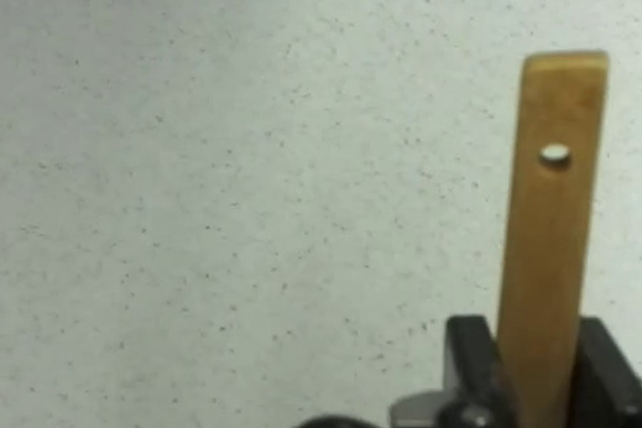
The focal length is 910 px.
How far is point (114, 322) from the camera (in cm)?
40.1
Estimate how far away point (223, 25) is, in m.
0.436
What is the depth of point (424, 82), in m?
0.412
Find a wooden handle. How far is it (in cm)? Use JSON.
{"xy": [556, 129], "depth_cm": 14.1}
